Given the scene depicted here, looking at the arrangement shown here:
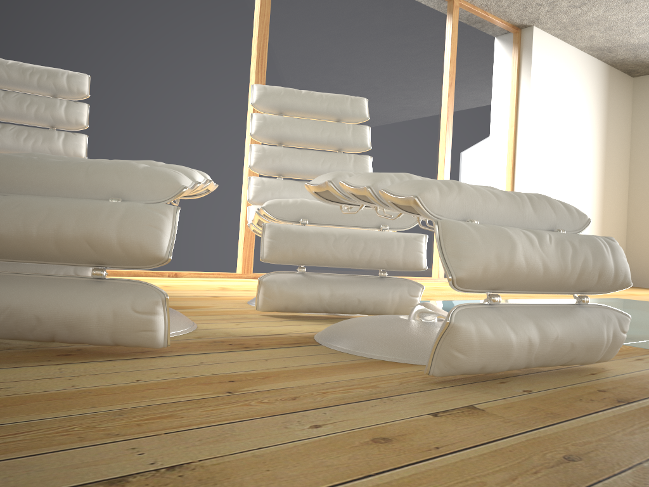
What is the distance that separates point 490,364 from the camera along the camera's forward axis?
40.6 inches

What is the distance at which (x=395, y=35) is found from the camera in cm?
441

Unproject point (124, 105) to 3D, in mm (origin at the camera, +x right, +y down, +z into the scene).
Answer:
(-1111, -672, 3122)

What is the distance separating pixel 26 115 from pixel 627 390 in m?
2.42

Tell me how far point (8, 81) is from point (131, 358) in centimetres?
190

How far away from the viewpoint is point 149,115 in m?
3.21

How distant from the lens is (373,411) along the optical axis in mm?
826

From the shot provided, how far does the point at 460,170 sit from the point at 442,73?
0.84 metres

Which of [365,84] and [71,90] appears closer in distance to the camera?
[71,90]

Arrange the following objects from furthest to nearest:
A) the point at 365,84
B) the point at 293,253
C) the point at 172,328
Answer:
1. the point at 365,84
2. the point at 293,253
3. the point at 172,328

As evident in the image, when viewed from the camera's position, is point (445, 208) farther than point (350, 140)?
No

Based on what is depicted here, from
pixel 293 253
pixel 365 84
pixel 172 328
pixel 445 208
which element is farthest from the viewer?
pixel 365 84

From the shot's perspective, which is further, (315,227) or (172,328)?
(315,227)

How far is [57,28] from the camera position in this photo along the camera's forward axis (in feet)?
9.54

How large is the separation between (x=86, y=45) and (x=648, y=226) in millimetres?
6061

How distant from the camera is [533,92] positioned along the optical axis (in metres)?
5.34

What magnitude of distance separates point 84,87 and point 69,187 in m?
1.59

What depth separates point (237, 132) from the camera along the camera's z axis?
11.7ft

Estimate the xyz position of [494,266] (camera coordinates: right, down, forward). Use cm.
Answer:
(31, 7, 102)

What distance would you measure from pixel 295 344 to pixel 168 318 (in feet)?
1.13

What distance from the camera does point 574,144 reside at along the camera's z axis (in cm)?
581

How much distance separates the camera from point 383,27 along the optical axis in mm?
4331

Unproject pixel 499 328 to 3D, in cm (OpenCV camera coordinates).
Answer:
(32, 19, 103)
